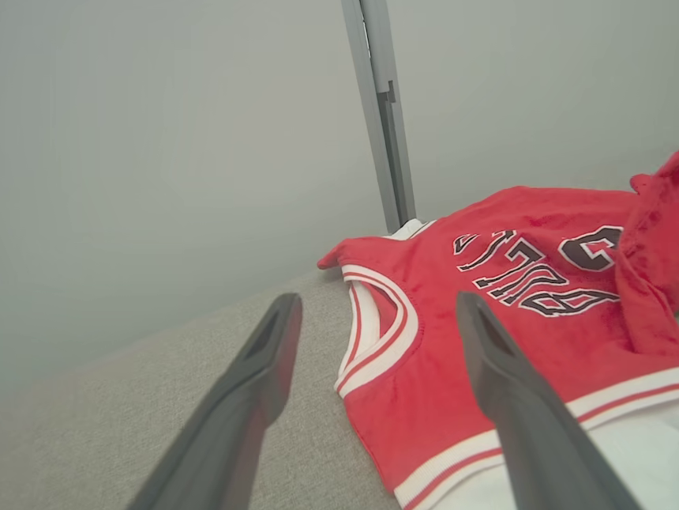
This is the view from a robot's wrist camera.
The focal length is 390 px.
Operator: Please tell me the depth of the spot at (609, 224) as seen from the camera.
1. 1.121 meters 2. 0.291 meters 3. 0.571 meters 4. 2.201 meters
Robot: 2. 0.291 meters
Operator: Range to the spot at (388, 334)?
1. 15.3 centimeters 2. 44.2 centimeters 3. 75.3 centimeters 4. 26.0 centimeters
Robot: 4. 26.0 centimeters
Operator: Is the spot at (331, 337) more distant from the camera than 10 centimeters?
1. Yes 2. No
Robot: 1. Yes
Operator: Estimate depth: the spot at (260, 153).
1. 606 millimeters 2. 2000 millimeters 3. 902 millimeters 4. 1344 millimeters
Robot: 1. 606 millimeters
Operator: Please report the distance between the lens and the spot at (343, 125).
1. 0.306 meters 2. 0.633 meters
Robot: 2. 0.633 meters
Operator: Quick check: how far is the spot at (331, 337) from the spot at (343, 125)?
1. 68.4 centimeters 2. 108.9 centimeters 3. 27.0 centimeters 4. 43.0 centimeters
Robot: 4. 43.0 centimeters
